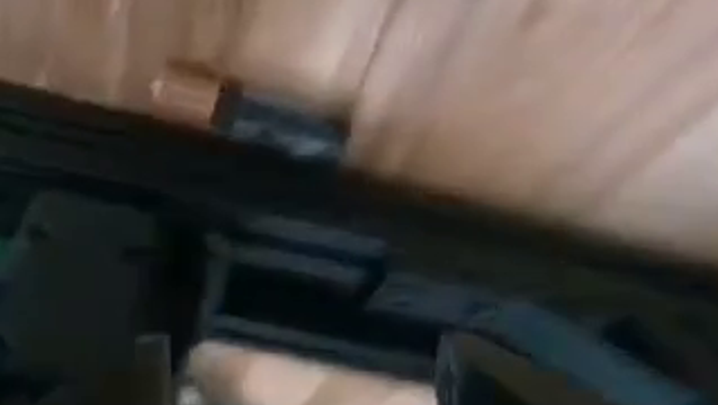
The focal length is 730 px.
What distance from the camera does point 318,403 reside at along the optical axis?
0.976ft

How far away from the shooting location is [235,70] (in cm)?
15.6

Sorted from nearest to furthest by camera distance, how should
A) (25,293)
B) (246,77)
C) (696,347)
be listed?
(25,293) → (246,77) → (696,347)

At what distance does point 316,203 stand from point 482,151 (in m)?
0.040

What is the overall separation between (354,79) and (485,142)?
0.035 m

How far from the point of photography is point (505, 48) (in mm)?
151

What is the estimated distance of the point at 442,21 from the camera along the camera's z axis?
14.5 centimetres

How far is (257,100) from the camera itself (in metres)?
0.164

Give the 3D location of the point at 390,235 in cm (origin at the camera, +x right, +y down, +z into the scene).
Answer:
(0.7, 0.8, 17.4)

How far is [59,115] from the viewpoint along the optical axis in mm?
157

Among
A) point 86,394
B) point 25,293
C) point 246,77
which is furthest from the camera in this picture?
point 246,77

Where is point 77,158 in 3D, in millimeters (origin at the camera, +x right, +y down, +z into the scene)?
(-61, -10, 152)

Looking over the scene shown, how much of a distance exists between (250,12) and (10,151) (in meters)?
0.060

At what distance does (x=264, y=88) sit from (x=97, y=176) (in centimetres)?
4.1

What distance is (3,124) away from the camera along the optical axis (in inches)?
5.95

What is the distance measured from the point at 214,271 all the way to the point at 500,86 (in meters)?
0.074

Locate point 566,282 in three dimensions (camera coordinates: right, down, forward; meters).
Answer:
(0.049, 0.020, 0.184)

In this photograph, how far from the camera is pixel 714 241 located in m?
0.202

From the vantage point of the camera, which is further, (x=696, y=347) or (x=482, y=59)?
(x=696, y=347)

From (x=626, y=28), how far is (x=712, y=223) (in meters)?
0.074

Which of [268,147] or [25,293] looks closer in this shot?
[25,293]

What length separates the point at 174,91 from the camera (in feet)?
0.527

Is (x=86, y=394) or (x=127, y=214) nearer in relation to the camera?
(x=86, y=394)
